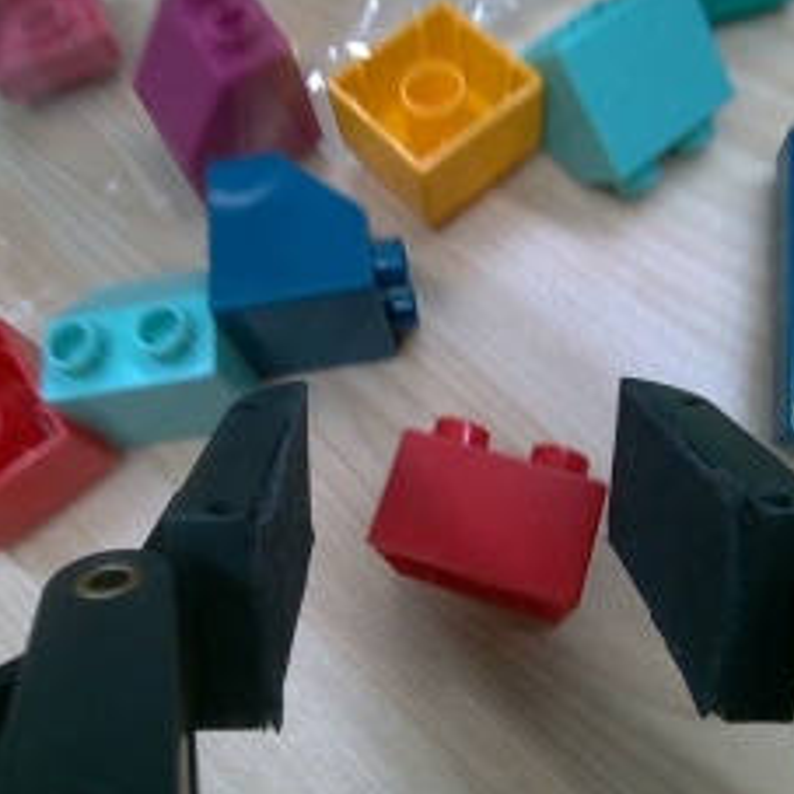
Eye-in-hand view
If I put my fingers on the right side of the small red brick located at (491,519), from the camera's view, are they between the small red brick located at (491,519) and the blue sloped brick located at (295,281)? no
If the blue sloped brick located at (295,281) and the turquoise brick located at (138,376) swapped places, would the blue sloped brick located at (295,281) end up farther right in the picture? no
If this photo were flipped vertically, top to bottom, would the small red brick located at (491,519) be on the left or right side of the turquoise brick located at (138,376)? right
